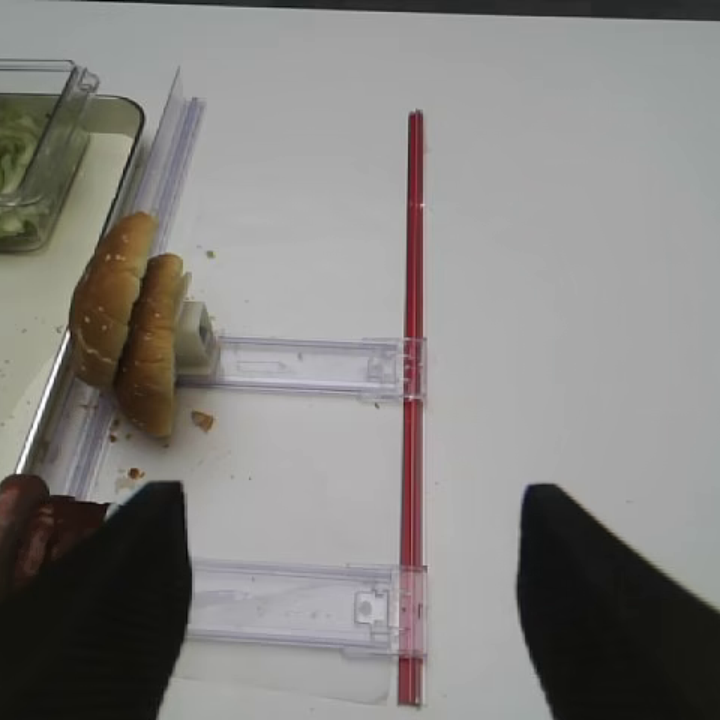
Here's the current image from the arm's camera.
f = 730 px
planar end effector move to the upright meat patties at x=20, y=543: left by 127 mm / down by 102 mm
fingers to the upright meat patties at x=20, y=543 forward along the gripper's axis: 134 mm
